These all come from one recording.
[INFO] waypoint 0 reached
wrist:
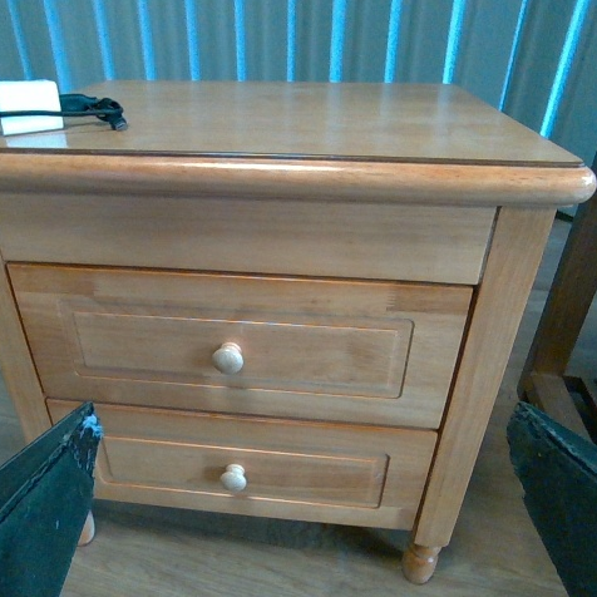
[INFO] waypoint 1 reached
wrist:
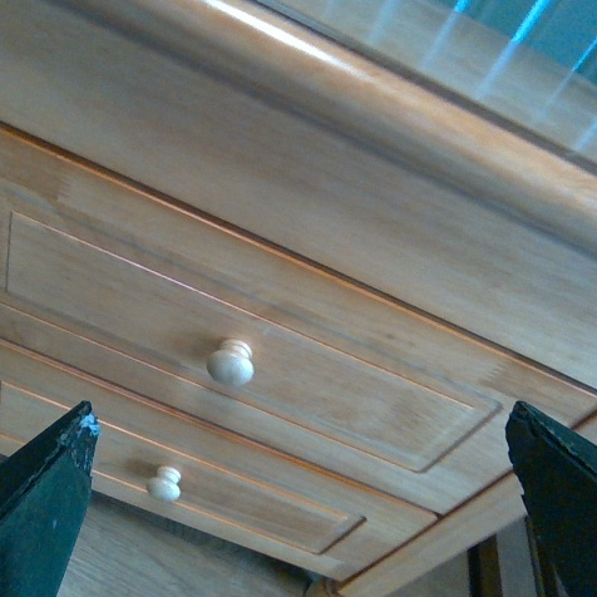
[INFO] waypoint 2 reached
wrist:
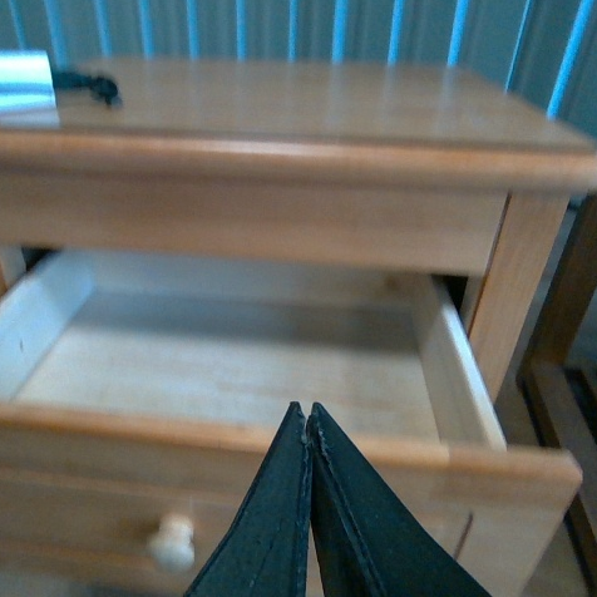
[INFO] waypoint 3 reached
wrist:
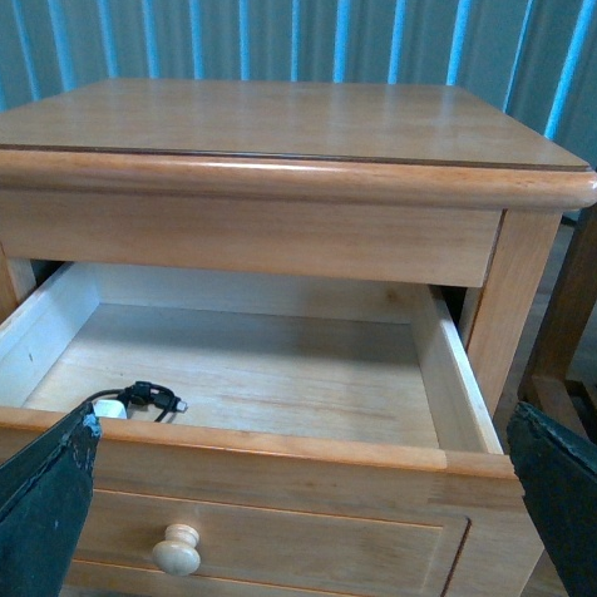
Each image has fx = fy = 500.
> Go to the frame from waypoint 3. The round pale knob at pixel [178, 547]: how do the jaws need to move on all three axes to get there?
left by 4.6cm / down by 16.9cm / forward by 8.3cm
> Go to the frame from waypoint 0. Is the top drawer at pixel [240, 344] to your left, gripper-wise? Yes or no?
yes
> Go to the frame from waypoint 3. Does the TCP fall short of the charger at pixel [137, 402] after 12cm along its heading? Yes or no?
yes
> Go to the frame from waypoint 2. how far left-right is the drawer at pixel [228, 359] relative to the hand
left by 3.0cm
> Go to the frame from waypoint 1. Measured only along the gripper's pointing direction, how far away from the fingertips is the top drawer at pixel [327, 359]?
roughly 14.5cm
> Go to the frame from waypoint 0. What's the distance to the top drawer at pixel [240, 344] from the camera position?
roughly 42.1cm
